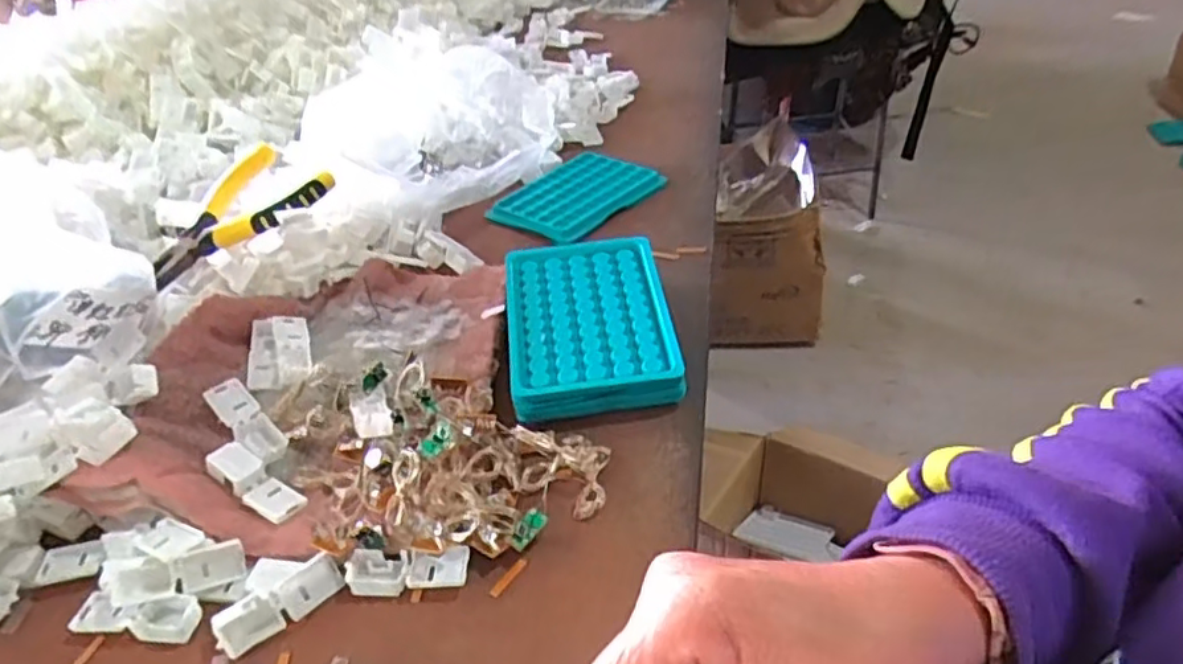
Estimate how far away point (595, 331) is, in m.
0.454
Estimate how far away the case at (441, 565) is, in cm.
35.6
